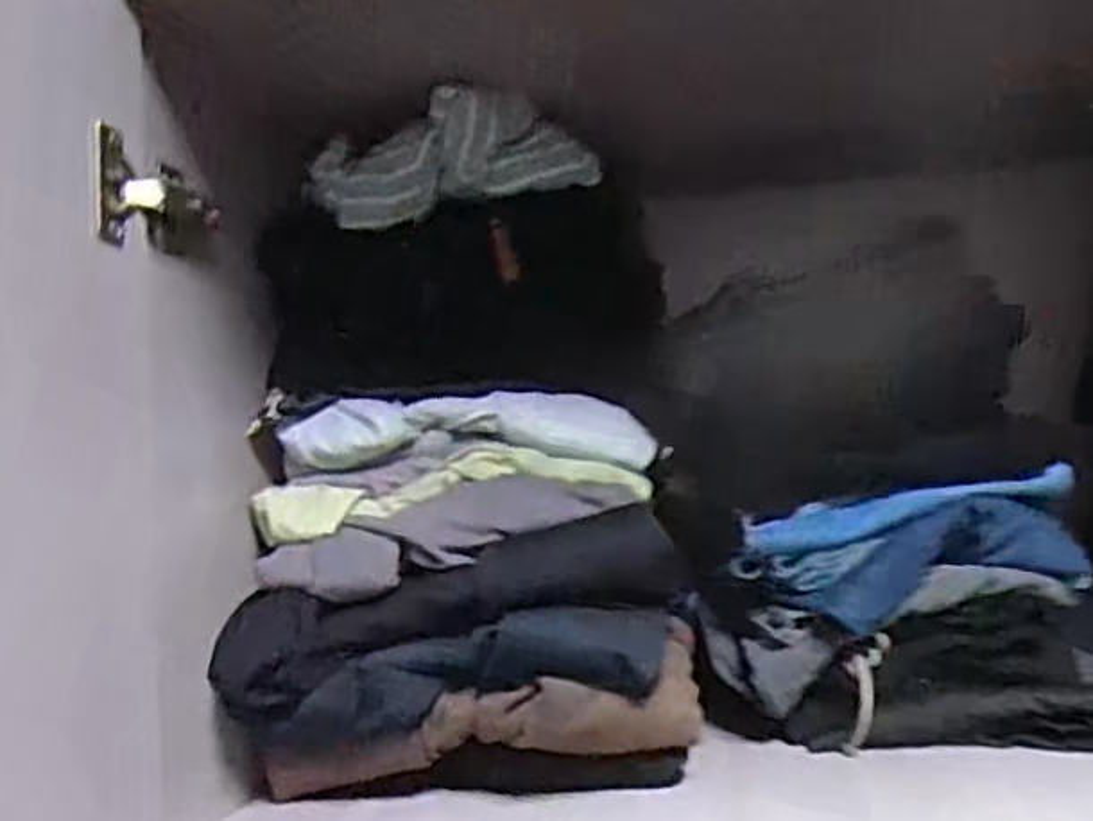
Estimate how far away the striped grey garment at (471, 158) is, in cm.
69.6
